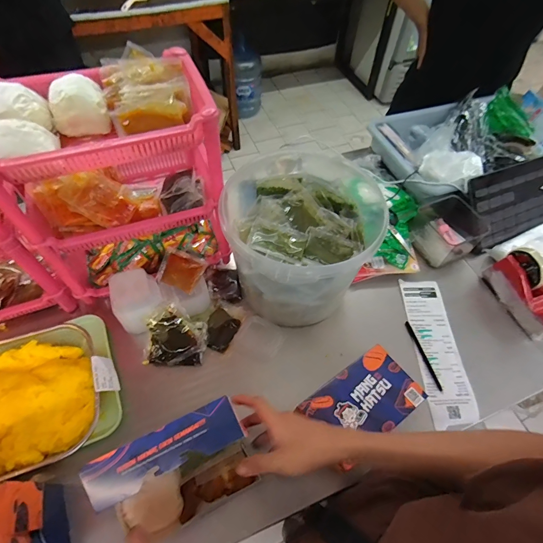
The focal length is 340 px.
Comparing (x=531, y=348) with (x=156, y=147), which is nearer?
(x=156, y=147)

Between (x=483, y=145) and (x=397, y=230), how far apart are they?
14.76 inches

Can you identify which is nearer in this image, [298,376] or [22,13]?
[298,376]

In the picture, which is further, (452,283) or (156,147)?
(452,283)

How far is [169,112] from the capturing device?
18.53 inches

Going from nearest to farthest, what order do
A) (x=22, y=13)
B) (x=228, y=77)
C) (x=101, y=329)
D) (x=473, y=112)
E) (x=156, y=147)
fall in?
(x=156, y=147) < (x=101, y=329) < (x=473, y=112) < (x=22, y=13) < (x=228, y=77)

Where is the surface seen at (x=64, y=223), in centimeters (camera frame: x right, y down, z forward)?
(-31.7, -7.3, 53.1)

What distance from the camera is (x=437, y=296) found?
27.32 inches

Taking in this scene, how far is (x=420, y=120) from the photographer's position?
0.959 meters

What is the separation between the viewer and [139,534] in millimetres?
388

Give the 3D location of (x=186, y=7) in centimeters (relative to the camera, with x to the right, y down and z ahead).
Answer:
(-41.9, -129.9, 173.0)

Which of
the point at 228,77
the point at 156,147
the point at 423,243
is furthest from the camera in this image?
the point at 228,77

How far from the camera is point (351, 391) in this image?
0.527m

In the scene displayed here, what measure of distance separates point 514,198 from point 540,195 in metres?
0.088

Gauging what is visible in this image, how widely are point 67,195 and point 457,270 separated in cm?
76.9

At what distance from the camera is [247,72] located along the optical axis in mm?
2388

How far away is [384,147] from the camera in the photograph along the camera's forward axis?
0.866m

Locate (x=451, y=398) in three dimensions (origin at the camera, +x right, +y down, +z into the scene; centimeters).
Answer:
(31.0, 21.9, 57.8)

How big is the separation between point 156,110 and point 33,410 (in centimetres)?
46.0

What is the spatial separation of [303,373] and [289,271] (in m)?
0.257

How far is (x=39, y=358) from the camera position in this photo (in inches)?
22.47

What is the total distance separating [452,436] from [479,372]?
28.7cm

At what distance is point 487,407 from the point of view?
0.568 meters
